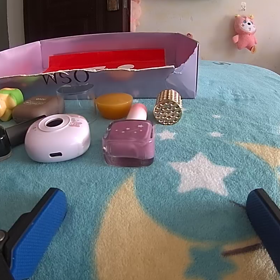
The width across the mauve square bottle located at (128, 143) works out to 3.4 centimeters.
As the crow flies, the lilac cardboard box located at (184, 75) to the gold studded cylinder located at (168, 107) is 6.6 centimeters.
